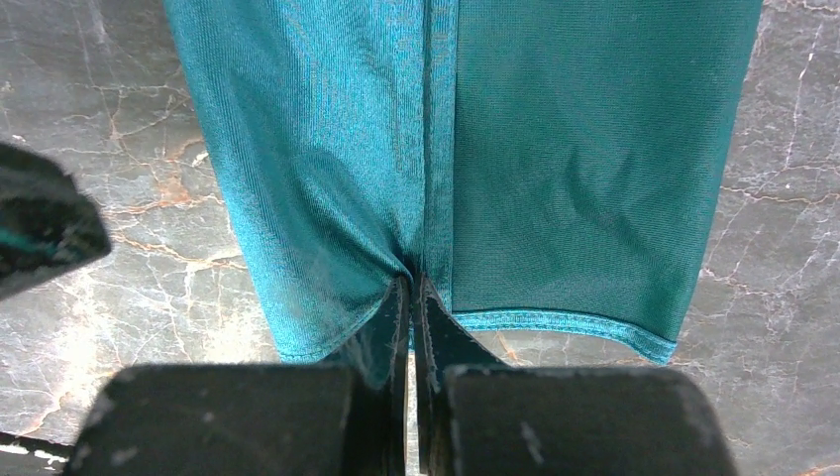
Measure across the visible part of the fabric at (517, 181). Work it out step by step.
Actual size ≈ 15.3 cm
Edge pixels: (218, 181), (719, 181)
Size in pixels = 719 - 218 = 501 px
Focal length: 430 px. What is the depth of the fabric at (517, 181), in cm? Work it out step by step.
Distance = focal length × actual size / size in pixels = 430 × 15.3 / 501 = 13.1 cm
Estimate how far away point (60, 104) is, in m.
0.130
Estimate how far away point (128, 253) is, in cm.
15.1
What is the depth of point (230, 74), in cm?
12.2
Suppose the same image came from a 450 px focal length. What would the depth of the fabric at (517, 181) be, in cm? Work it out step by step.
Distance = focal length × actual size / size in pixels = 450 × 15.3 / 501 = 13.7 cm
